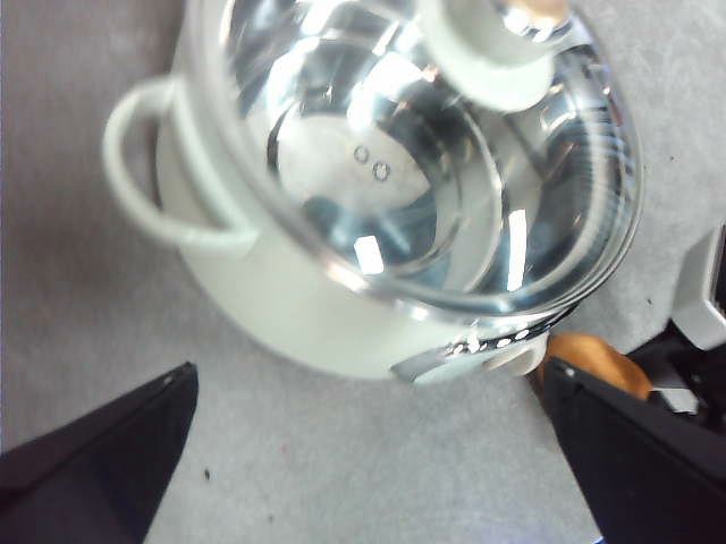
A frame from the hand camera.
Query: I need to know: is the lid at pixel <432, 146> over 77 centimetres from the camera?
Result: No.
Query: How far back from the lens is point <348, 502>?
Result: About 30.0 centimetres from the camera.
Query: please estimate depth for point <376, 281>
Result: Point <376, 281> sits about 19.6 centimetres away.
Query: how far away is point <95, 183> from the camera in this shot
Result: Depth: 30.6 centimetres.
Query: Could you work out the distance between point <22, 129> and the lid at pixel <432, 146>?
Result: Close to 25.9 centimetres.
